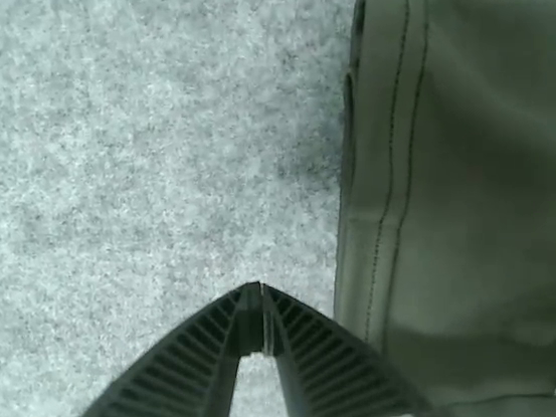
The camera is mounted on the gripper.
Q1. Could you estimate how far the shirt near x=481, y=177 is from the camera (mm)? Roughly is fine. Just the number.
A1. 158

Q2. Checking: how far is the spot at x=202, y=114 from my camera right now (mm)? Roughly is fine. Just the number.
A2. 163

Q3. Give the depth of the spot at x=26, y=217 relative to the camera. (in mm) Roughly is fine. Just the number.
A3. 175

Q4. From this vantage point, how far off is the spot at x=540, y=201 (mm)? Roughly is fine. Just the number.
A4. 160

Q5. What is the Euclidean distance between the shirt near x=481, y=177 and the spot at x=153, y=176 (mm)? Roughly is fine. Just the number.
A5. 117

